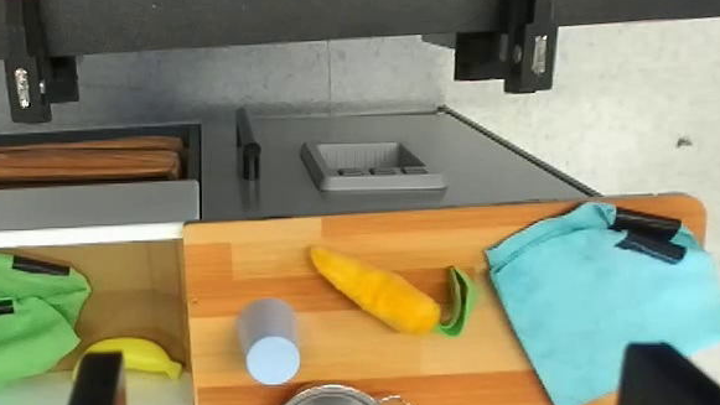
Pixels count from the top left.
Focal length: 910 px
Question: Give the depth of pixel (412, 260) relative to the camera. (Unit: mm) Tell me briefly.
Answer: Approximately 720 mm.

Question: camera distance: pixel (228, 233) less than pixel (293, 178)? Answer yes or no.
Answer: yes

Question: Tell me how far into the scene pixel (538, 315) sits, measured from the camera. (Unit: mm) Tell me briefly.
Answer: 717 mm, roughly.

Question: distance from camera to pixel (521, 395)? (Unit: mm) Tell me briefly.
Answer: About 742 mm.

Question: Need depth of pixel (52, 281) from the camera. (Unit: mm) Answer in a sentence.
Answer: The camera is 764 mm from pixel (52, 281).

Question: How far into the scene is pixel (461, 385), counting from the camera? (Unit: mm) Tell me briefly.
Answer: 738 mm from the camera.

